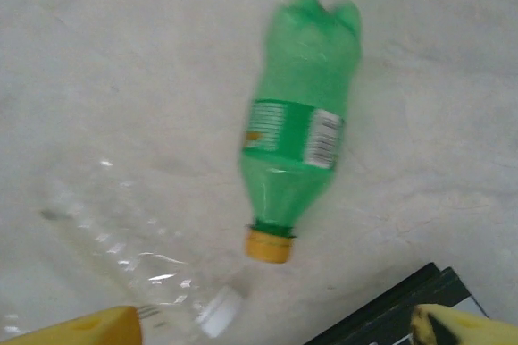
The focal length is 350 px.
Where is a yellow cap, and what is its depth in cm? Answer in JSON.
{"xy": [270, 244], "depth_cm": 20.0}
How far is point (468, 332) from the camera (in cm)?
7.3
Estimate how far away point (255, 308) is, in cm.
24.9
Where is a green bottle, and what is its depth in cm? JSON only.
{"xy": [296, 146], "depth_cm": 18.7}
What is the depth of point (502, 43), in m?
0.238
